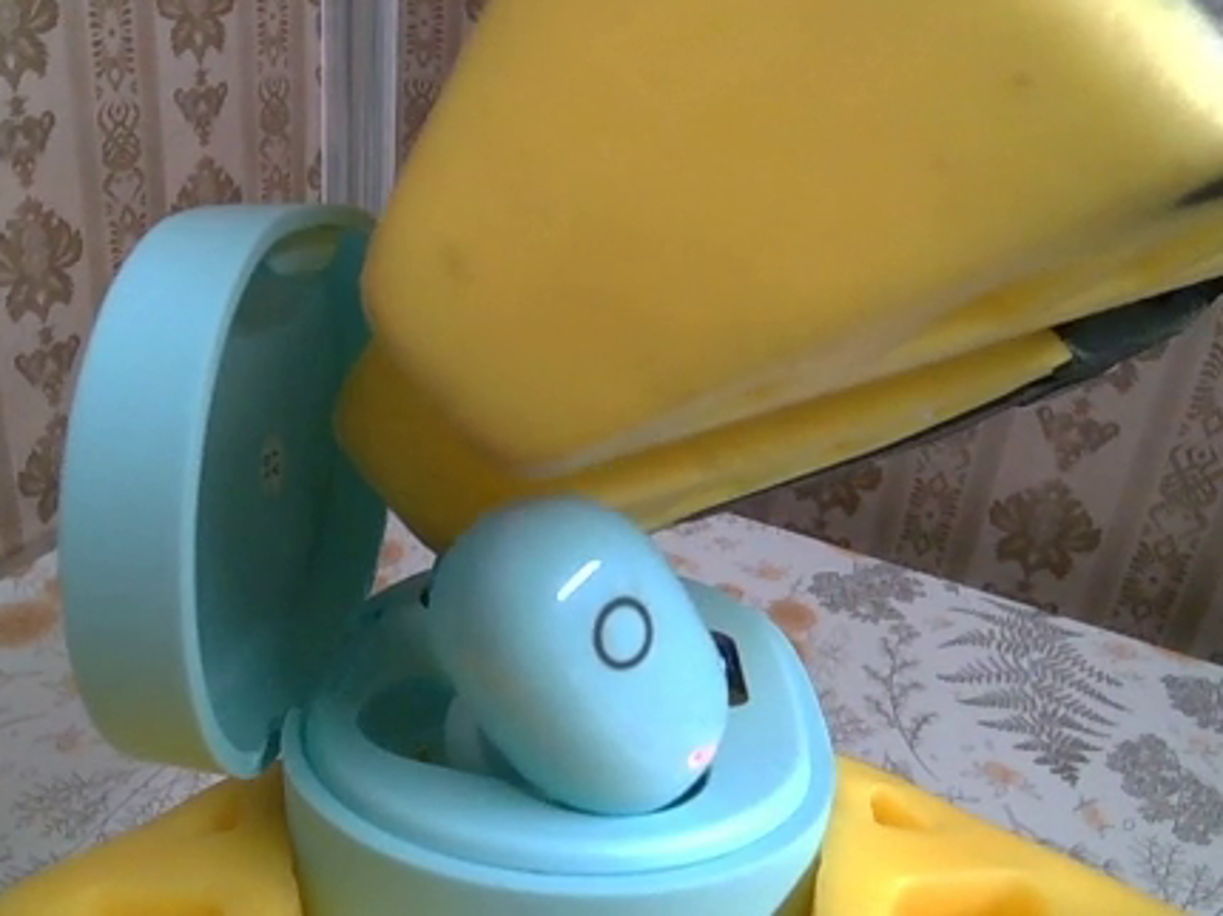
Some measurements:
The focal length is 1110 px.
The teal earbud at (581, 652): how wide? 1.4 cm.
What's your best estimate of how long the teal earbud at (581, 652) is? 2.0 cm.
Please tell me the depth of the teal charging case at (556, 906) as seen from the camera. 6.2 cm.
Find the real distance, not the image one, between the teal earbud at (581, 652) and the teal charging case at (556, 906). 1.5 cm.
